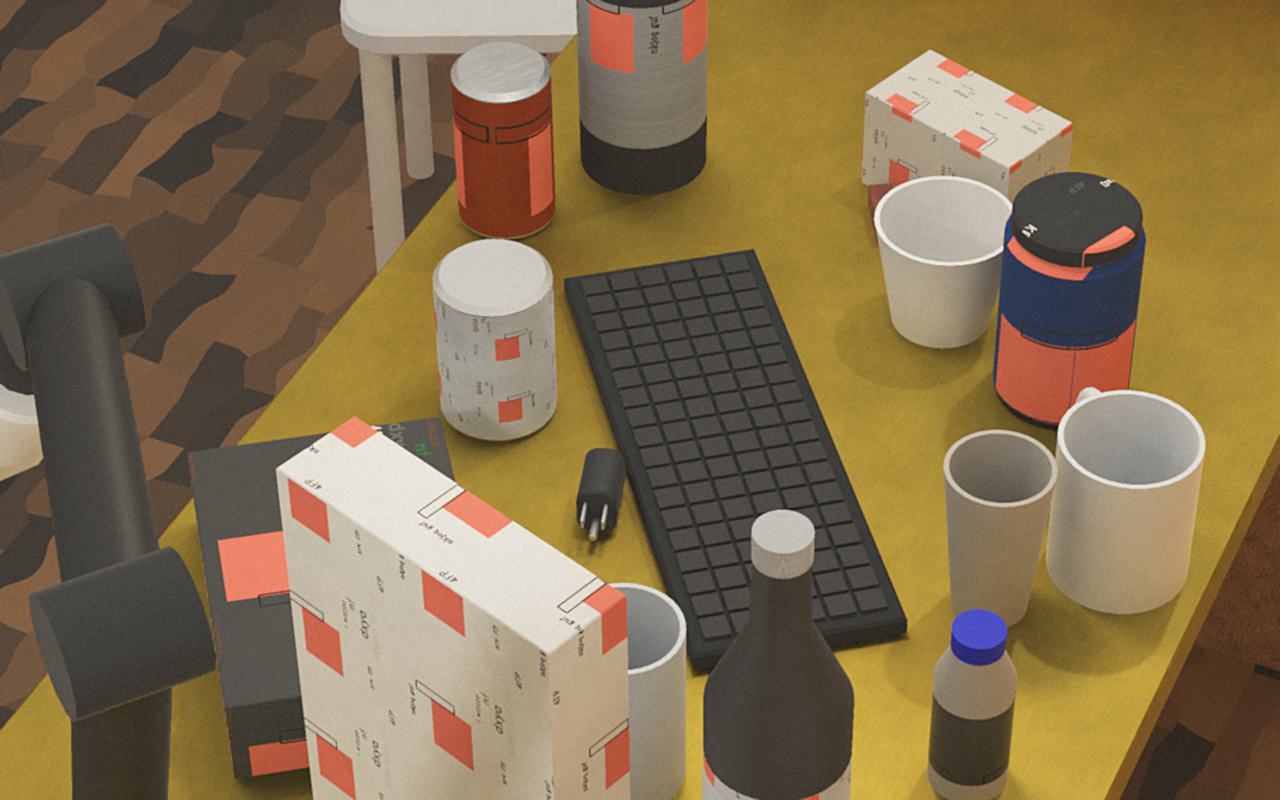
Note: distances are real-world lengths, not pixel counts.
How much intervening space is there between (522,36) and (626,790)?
1.334m

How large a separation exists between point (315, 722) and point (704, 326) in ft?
1.634

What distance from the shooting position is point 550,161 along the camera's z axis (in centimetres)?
220.5

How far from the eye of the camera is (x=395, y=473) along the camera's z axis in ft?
5.312

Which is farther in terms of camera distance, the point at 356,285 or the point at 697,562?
the point at 356,285

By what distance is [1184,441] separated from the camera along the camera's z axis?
194.5 centimetres

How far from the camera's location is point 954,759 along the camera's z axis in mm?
1823

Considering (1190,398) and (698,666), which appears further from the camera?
(1190,398)

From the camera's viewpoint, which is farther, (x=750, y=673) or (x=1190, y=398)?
(x=1190, y=398)

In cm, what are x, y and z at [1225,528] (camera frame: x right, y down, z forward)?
(35.7, 7.8, 200.8)

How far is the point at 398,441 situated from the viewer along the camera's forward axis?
6.518ft

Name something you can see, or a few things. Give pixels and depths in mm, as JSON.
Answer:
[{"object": "plug", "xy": [600, 491], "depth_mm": 1988}, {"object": "box", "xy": [958, 130], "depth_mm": 2184}]

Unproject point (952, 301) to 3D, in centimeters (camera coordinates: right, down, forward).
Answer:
(19.9, -6.3, 210.1)

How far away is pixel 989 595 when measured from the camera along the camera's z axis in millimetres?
1923

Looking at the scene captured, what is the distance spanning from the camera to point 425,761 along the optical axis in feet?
5.473

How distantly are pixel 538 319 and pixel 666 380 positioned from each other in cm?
11.3

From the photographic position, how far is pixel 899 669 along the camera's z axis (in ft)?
6.306

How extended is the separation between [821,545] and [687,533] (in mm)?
81
